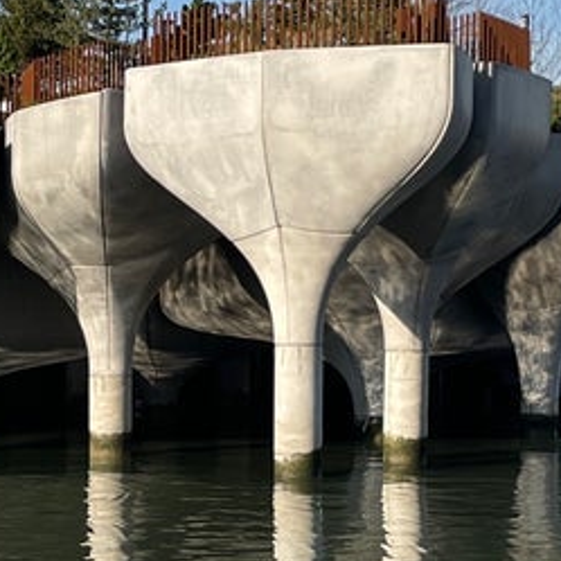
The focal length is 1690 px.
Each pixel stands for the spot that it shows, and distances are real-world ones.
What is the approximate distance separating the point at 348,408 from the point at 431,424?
219 inches

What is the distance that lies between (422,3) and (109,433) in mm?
12143

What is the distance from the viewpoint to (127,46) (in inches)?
1285

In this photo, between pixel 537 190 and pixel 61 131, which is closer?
pixel 61 131

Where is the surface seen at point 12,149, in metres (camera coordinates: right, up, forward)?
(-5.51, 2.70, 34.73)

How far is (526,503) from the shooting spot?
3094 centimetres

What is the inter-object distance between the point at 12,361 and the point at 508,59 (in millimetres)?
14824

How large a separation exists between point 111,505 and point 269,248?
550 cm

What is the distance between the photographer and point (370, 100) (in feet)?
95.6

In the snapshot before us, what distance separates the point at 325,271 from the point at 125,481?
6.29m

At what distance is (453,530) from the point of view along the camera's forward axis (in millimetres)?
27133

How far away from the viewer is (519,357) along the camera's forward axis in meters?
46.5

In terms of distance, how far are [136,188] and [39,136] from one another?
2204 millimetres

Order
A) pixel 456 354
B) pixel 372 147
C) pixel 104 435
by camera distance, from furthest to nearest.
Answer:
pixel 456 354 > pixel 104 435 > pixel 372 147

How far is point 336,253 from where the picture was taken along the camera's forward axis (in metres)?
31.1

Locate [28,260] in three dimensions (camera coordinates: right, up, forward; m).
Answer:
(-5.60, 0.46, 37.45)

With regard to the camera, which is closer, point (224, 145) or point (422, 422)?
point (224, 145)

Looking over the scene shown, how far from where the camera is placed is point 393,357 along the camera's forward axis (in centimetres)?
3777

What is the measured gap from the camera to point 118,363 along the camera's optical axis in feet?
121

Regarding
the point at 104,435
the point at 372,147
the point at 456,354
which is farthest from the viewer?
the point at 456,354

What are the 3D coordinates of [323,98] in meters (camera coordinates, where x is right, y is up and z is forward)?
(0.72, 3.10, 29.21)

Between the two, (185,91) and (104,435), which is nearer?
(185,91)

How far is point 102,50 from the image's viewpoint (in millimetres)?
33042
